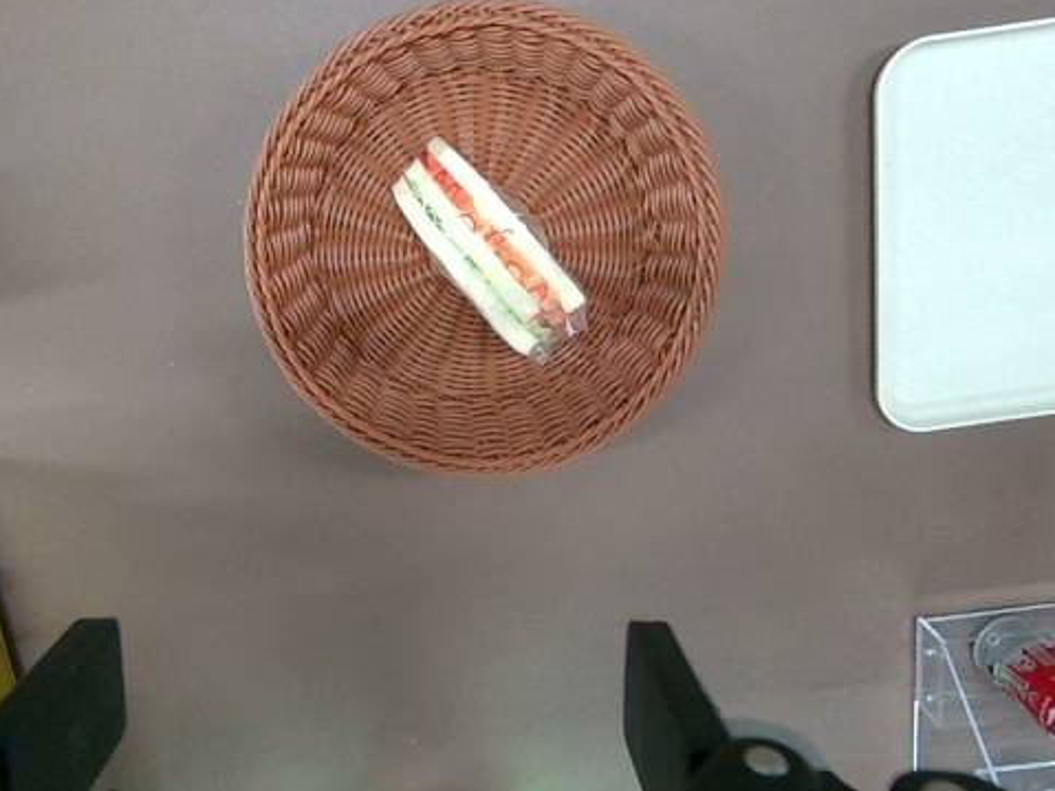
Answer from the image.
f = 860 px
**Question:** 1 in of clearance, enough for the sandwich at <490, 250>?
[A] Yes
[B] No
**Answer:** [B] No

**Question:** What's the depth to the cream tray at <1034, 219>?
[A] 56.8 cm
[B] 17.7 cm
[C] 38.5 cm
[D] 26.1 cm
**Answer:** [A] 56.8 cm

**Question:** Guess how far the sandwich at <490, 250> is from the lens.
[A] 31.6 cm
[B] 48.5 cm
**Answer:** [B] 48.5 cm

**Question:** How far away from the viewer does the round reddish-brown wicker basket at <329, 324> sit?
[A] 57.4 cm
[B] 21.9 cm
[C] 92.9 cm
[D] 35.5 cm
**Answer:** [A] 57.4 cm

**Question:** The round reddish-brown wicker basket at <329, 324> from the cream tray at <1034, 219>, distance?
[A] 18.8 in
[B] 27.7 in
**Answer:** [A] 18.8 in

